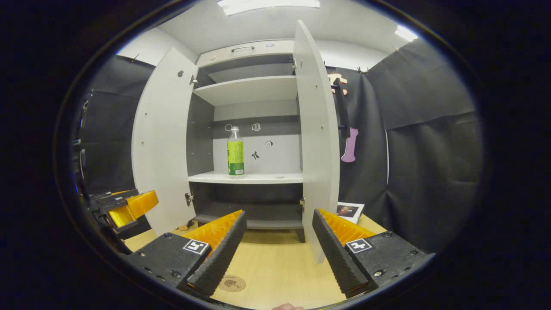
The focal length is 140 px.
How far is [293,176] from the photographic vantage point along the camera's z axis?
1.654 feet

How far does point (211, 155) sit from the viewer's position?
71.3cm

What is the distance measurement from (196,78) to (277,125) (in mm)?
506

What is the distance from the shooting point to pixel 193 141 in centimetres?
53.6

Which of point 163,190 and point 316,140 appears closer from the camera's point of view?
point 316,140

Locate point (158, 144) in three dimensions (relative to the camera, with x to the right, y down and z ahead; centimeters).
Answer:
(-37.5, -5.2, 31.7)

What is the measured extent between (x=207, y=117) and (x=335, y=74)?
107.6 cm

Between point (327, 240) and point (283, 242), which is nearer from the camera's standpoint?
point (327, 240)

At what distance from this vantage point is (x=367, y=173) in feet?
2.953

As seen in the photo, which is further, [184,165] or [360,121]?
[360,121]

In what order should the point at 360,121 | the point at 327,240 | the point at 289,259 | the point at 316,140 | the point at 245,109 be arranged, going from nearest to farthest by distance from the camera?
1. the point at 327,240
2. the point at 316,140
3. the point at 289,259
4. the point at 245,109
5. the point at 360,121

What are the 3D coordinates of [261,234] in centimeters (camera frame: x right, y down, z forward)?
(-6.8, 41.5, 56.5)

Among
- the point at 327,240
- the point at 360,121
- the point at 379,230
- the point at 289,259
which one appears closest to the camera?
the point at 327,240

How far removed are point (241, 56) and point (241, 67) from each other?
9.3cm

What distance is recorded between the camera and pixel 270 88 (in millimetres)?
553

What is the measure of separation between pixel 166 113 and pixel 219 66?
37.0 centimetres

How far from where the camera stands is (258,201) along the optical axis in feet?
2.504

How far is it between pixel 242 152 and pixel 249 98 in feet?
1.162

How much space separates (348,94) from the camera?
88.3 cm

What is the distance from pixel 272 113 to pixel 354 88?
31.58 inches

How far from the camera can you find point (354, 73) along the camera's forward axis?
0.876 meters

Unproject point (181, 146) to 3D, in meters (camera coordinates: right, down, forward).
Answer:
(-0.368, -0.051, 0.440)

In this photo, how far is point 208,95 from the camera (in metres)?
0.541
